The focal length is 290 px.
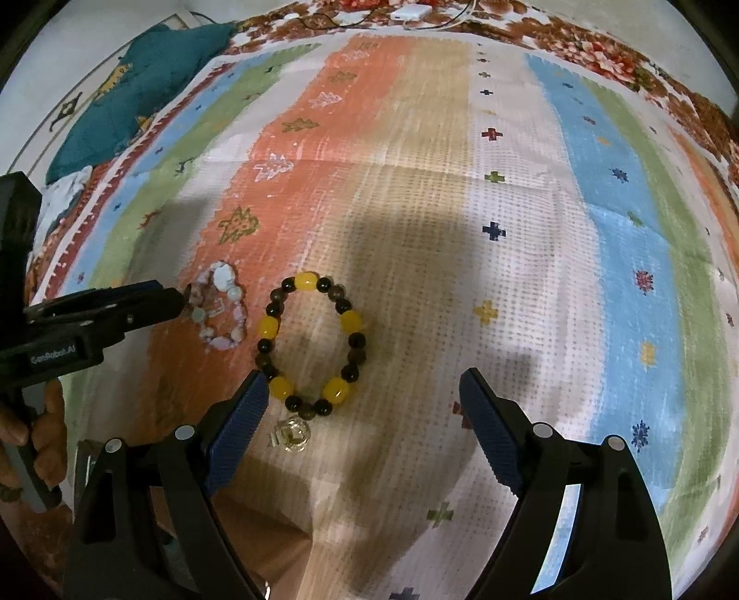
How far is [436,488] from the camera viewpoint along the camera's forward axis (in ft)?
0.392

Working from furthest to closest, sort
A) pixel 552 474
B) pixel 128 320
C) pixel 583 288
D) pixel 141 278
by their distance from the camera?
pixel 141 278 → pixel 583 288 → pixel 128 320 → pixel 552 474

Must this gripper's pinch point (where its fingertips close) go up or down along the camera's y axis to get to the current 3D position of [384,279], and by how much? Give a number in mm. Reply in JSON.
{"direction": "up", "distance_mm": 51}

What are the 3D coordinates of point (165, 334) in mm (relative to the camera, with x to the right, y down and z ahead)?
(-154, 24, 175)

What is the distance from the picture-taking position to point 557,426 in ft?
0.399

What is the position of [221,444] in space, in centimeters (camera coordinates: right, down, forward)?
(-4.5, 4.3, 7.1)

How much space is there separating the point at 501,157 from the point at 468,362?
0.175m

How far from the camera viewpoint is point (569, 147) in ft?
0.652

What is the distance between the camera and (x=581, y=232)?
0.162 meters

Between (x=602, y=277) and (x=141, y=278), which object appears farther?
(x=141, y=278)

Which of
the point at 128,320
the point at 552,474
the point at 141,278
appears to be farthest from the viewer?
the point at 141,278

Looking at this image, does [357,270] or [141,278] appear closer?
[357,270]

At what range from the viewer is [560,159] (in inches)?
7.58

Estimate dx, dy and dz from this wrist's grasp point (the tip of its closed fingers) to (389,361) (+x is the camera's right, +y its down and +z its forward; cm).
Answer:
(1.1, -0.5, 2.4)

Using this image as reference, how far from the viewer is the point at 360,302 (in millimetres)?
168

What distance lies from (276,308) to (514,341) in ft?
0.469

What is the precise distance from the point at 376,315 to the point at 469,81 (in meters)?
0.324

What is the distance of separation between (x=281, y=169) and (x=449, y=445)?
247 mm

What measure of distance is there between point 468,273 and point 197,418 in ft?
0.647

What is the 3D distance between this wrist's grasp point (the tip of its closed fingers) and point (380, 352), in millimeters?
28

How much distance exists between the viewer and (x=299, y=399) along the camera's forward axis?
0.484ft

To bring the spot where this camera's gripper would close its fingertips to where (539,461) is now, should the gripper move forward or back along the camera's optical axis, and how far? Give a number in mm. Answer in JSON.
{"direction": "back", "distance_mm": 71}

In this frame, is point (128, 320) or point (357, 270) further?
point (357, 270)

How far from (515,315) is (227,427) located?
155 millimetres

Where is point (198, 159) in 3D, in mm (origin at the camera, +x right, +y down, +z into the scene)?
(-199, -168, 259)

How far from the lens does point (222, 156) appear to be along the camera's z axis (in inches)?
9.89

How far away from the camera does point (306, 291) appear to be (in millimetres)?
176
